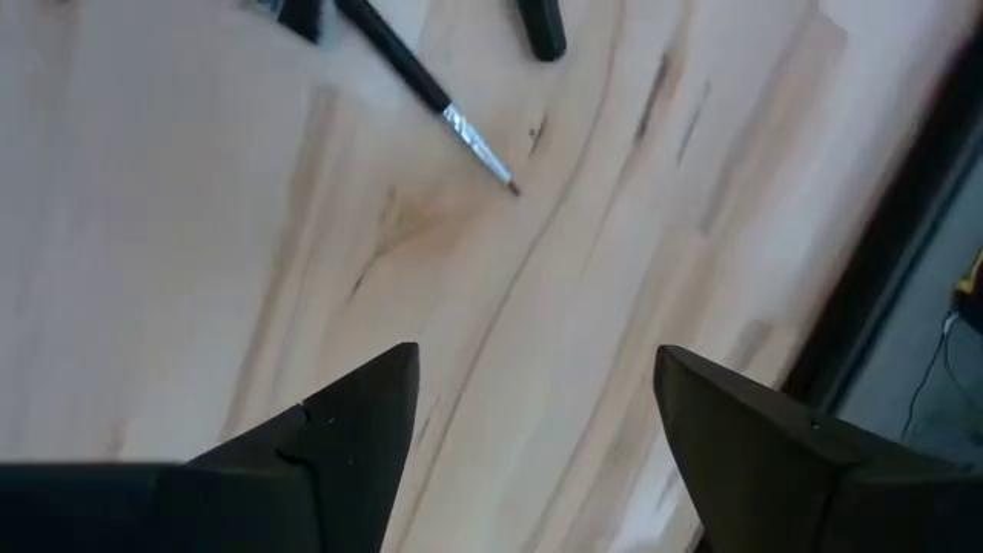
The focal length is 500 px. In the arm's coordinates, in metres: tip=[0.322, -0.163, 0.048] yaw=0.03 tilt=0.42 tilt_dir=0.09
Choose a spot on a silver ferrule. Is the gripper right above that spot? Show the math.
Silver ferrule: pixel (466, 131)
Spot straight below the gripper: (448, 280)
Offset right in the picture ≈ 0.006 m
Offset up in the picture ≈ 0.047 m
Picture right, in the arm's axes = (cos(yaw), sin(yaw)) = (cos(0.03), sin(0.03)) = (1.000, 0.030)
Picture up, in the arm's axes = (-sin(yaw), cos(yaw)) = (-0.030, 1.000)
Move = offset right × picture right + offset up × picture up = 0.006 × (1.000, 0.030) + 0.047 × (-0.030, 1.000) = (0.005, 0.047) m
Target = tip + move = (0.322, -0.163) + (0.005, 0.047) = (0.327, -0.116) m
Distance to move = √(0.005² + 0.047²) = 0.047 m
Lined up (within 0.02 m)? 0.047 ≥ 0.02, so no
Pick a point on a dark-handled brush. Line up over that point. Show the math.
Dark-handled brush: pixel (304, 25)
Spot straight below the gripper: (448, 280)
Offset right in the picture ≈ -0.036 m
Offset up in the picture ≈ 0.072 m
Picture right, in the arm's axes = (cos(yaw), sin(yaw)) = (cos(0.03), sin(0.03)) = (1.000, 0.030)
Picture up, in the arm's axes = (-sin(yaw), cos(yaw)) = (-0.030, 1.000)
Move = offset right × picture right + offset up × picture up = -0.036 × (1.000, 0.030) + 0.072 × (-0.030, 1.000) = (-0.038, 0.071) m
Target = tip + move = (0.322, -0.163) + (-0.038, 0.071) = (0.284, -0.092) m
Distance to move = √((-0.038)² + 0.071²) = 0.081 m
Already lined up (within 0.02 m)? 0.081 ≥ 0.02, so no
